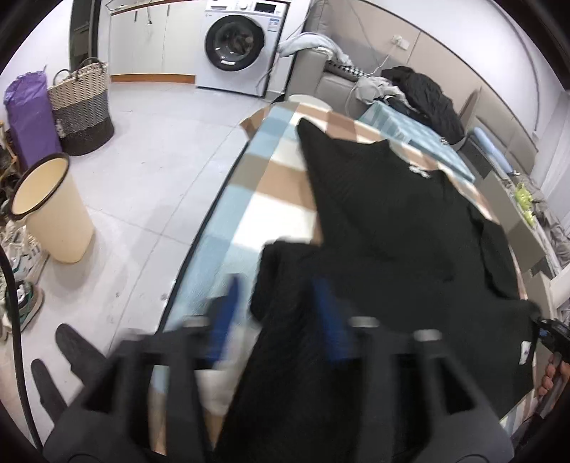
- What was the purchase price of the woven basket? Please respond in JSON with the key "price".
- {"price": "cannot be determined from the photo"}
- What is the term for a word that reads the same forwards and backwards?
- Such a word is called a palindrome.
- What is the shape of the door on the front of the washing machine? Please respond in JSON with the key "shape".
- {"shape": "round"}
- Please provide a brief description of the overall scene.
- The photo shows an indoor room with a light tiled floor, where dark garments are spread over a surface with a checked pattern. A white front-loading appliance stands in the background, and several containers and pairs of footwear are on the left. Blurred parts of the gripper appear in the foreground.
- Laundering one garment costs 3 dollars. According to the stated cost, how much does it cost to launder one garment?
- It costs 3 dollars to launder one garment.
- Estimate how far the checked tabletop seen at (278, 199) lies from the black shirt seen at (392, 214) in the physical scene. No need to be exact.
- Roughly 15 cm
